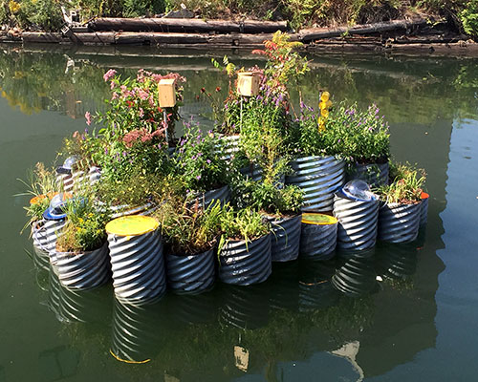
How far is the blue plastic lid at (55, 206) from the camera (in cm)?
499.8
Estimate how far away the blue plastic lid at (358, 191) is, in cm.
566.8
